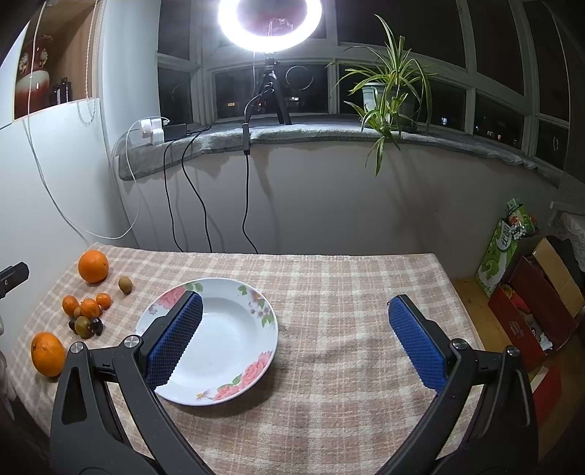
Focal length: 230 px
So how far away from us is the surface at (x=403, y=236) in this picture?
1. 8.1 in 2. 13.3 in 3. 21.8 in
3.
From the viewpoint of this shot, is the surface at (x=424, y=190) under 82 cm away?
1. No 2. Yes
2.
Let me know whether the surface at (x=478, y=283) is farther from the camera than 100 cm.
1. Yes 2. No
2.
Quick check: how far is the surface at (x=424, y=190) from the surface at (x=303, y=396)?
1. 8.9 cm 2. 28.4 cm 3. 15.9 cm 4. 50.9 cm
4.
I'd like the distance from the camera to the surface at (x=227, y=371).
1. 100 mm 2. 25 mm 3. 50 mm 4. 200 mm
4.
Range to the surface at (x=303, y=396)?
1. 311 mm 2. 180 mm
2.
